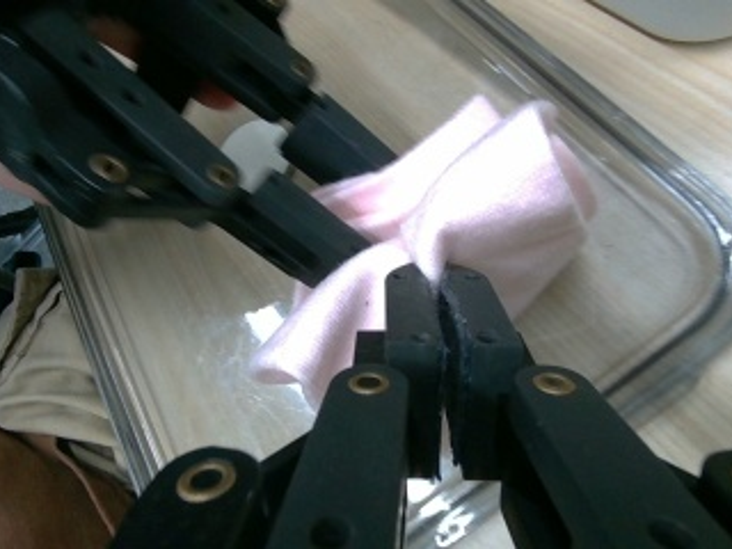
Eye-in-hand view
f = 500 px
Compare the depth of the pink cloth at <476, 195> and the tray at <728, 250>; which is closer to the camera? the pink cloth
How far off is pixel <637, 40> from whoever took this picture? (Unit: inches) 6.1 in
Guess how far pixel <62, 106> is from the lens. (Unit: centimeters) 9.3 cm
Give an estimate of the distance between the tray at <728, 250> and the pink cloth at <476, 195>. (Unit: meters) 0.085 m
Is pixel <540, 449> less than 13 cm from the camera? yep
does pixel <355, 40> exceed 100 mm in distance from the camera yep
